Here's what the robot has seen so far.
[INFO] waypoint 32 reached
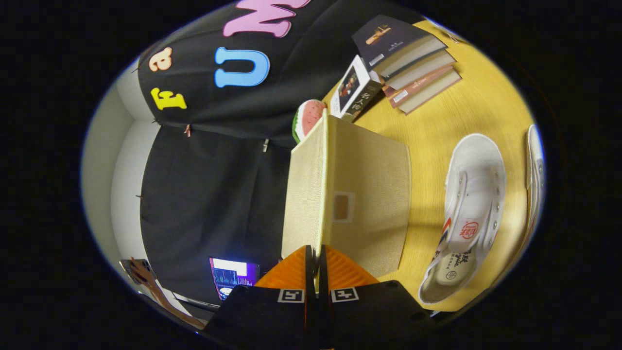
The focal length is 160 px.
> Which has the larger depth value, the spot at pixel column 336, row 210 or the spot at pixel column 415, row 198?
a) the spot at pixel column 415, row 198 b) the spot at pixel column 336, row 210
a) the spot at pixel column 415, row 198
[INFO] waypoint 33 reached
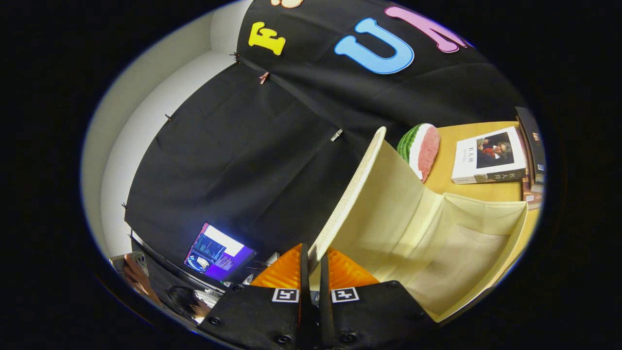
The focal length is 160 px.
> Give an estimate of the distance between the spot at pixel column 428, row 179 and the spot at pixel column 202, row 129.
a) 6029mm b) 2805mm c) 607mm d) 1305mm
d) 1305mm
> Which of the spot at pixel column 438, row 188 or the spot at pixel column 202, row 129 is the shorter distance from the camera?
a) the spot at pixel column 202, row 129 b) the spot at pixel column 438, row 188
b) the spot at pixel column 438, row 188
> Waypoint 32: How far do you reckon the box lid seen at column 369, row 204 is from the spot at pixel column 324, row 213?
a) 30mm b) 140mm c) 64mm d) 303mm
c) 64mm
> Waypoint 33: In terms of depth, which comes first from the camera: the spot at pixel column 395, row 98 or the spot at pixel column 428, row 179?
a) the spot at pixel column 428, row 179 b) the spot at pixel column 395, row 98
a) the spot at pixel column 428, row 179
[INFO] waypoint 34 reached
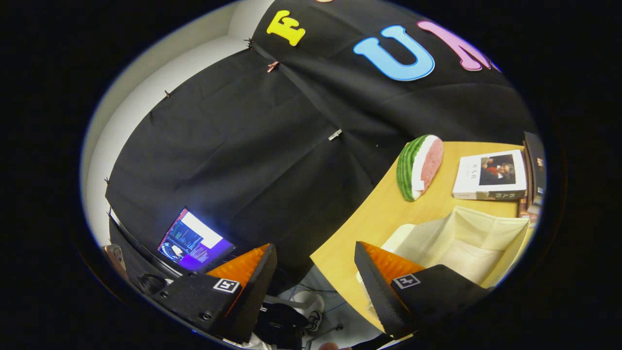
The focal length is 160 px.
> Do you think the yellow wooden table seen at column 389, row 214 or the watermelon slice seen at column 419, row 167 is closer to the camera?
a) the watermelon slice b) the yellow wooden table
a) the watermelon slice
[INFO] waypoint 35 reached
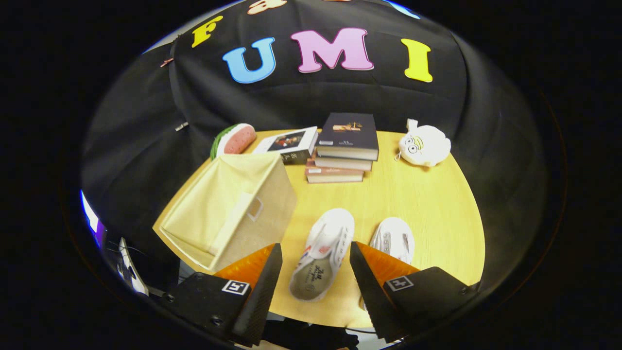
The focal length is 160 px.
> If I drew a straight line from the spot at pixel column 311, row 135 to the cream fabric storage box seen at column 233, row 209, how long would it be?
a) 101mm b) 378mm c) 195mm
b) 378mm
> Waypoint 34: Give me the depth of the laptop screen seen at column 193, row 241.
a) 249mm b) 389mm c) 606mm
c) 606mm
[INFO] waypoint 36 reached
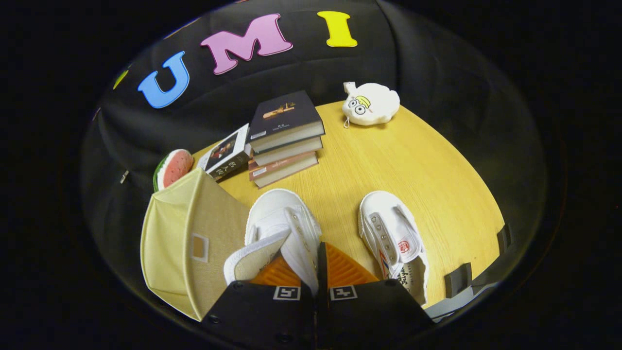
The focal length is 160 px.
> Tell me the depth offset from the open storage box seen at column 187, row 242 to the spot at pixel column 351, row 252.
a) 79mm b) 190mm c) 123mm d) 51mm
c) 123mm
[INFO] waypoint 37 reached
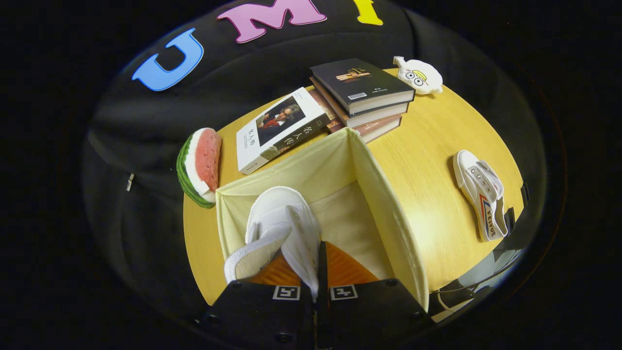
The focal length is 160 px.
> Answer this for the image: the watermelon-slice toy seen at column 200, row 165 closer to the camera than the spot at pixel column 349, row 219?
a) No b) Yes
a) No
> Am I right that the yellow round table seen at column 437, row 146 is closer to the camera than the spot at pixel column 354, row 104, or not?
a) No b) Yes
a) No
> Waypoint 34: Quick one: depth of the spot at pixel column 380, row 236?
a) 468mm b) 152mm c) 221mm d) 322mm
a) 468mm
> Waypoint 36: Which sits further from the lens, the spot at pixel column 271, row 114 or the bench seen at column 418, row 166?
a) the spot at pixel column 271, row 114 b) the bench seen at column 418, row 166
a) the spot at pixel column 271, row 114
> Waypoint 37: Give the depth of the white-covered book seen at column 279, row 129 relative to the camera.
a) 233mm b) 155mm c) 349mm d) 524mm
c) 349mm
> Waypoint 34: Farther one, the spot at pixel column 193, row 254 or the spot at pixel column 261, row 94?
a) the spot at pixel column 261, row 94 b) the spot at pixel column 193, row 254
a) the spot at pixel column 261, row 94
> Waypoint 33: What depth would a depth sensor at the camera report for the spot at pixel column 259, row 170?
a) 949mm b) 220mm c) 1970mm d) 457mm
a) 949mm
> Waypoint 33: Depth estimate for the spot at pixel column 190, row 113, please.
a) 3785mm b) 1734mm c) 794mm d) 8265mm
c) 794mm
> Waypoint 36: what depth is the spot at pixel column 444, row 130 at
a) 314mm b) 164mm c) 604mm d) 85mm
c) 604mm
